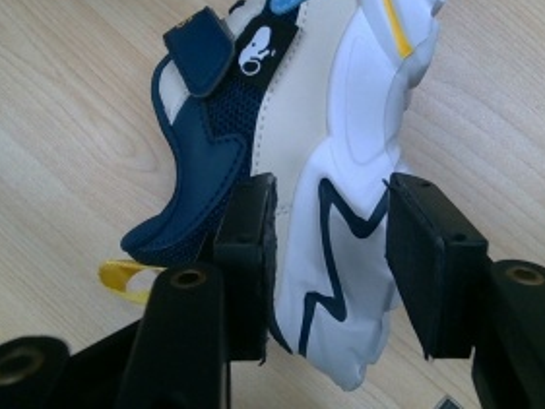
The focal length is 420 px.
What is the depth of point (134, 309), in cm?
20.5
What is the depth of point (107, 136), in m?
0.211
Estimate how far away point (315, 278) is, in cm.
13.1
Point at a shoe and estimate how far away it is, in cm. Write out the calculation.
Pixel: (286, 78)
Edges: (164, 132), (404, 168)
Size in the image = √((404 − 164)² + (168 − 132)²) = 243 px
Real size ≈ 8.0 cm
Depth = focal length × real size / size in the image = 420 × 8.0 / 243 = 13.8 cm
